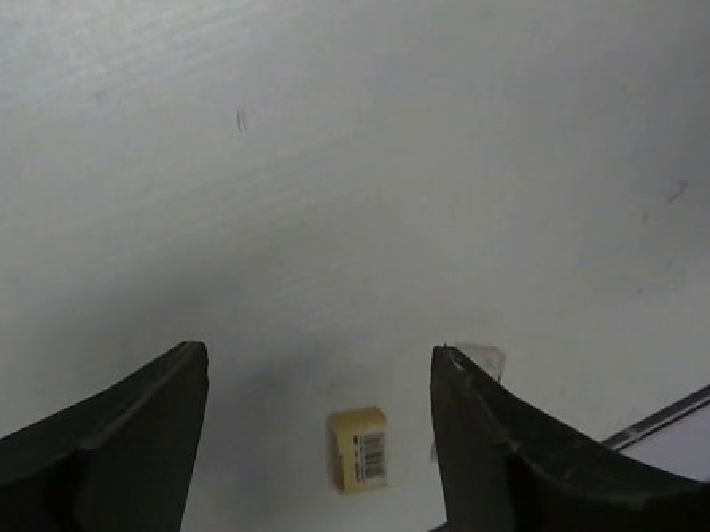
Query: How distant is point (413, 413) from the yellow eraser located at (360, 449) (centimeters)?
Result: 3.1 centimeters
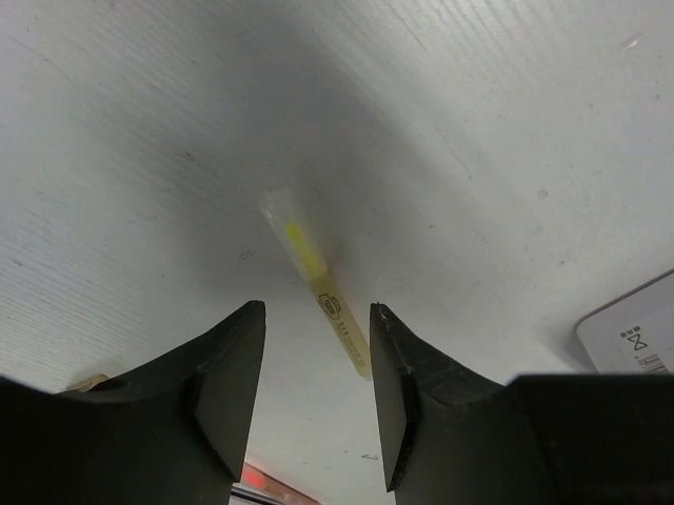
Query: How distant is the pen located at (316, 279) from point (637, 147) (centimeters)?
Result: 12.9 centimeters
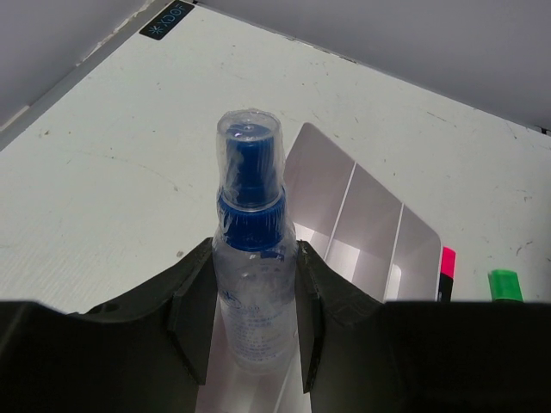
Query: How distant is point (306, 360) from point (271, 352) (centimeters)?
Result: 6.5 centimeters
